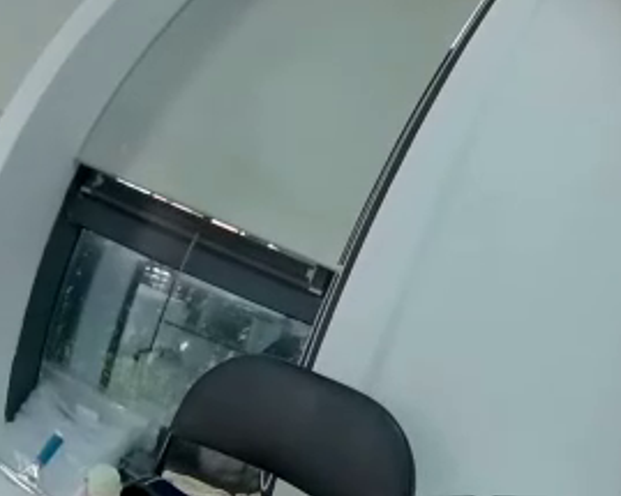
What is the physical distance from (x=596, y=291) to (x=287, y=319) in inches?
31.57

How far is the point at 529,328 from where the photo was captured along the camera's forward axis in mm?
623

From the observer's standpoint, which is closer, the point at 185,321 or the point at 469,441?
the point at 469,441

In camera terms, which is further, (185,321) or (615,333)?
(185,321)

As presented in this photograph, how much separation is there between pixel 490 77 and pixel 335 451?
86.5 cm

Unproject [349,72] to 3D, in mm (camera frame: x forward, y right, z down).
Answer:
(950, 75, -470)

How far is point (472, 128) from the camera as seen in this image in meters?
0.719

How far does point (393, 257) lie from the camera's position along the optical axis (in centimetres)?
65.4

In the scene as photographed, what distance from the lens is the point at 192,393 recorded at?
2.107 ft

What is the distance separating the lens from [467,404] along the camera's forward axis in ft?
1.983

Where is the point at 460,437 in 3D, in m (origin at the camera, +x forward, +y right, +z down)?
(0.591, 0.275, 0.384)

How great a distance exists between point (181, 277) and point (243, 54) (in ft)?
1.939

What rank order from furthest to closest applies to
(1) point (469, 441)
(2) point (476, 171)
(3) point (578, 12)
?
1. (3) point (578, 12)
2. (2) point (476, 171)
3. (1) point (469, 441)

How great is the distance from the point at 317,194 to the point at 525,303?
0.548 m

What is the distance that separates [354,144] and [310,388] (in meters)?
0.600

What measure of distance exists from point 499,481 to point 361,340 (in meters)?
0.440

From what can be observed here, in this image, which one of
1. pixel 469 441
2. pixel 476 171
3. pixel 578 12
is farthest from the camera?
pixel 578 12

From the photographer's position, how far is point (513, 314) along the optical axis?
0.633 meters

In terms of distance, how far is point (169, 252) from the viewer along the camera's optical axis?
0.969 meters

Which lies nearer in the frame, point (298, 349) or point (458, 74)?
point (458, 74)

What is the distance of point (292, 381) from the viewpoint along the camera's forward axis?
1.966 feet

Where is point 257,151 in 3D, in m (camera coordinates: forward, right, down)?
(0.915, -0.133, -0.231)

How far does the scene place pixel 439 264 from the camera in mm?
669
